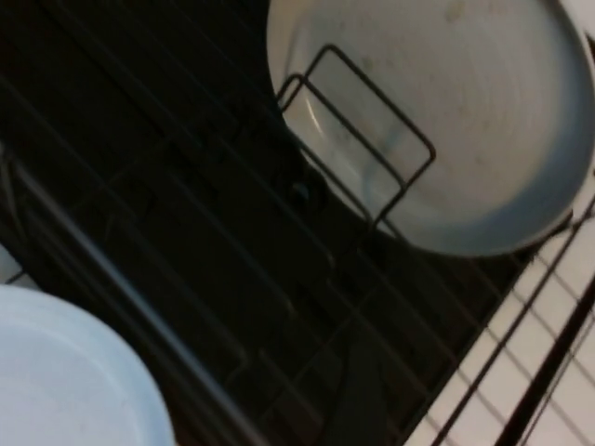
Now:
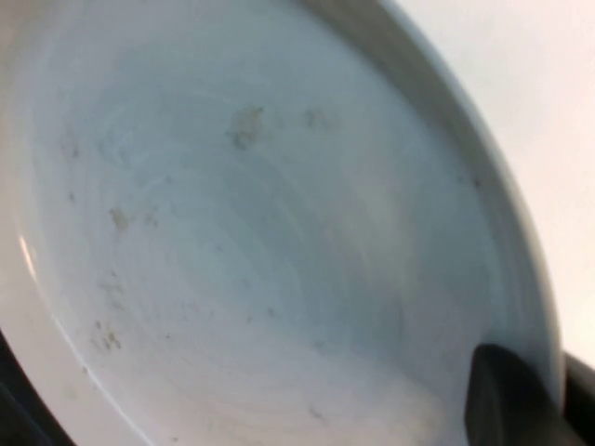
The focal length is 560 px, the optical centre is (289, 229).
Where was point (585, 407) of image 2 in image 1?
on the gripper
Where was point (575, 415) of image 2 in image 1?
on the gripper
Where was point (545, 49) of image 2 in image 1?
out of view
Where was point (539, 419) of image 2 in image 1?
on the gripper
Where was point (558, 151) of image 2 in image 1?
out of view
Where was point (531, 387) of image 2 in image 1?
on the gripper
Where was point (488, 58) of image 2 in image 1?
out of view
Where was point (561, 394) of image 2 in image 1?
on the gripper
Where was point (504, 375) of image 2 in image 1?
on the gripper
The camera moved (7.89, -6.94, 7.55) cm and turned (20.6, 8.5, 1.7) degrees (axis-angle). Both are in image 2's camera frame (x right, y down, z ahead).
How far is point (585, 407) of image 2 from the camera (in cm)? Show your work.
Match in image 1: it moves with the camera, so can't triangulate
Depth: about 9.2 cm
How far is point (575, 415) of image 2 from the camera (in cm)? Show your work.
Match in image 1: it moves with the camera, so can't triangulate
Depth: about 9.3 cm
